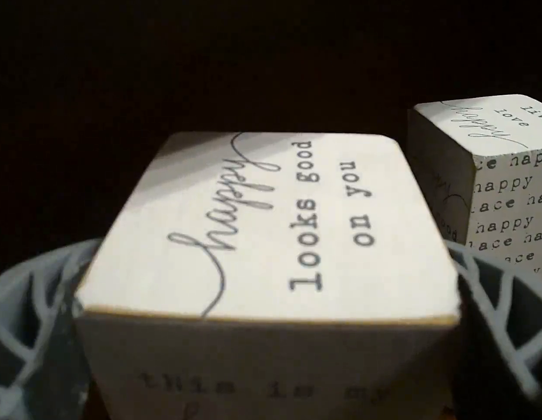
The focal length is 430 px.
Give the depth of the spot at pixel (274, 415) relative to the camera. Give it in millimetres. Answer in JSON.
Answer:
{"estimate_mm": 101}
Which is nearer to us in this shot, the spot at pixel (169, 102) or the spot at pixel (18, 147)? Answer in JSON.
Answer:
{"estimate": "spot at pixel (18, 147)"}
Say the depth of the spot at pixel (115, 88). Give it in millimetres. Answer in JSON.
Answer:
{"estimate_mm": 296}
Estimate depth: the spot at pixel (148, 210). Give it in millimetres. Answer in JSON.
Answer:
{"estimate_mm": 109}
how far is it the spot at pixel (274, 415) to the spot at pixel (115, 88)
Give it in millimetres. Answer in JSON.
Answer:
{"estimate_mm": 262}
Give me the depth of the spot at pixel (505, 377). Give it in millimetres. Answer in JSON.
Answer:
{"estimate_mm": 73}
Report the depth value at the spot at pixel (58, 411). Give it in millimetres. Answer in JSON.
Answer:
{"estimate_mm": 80}
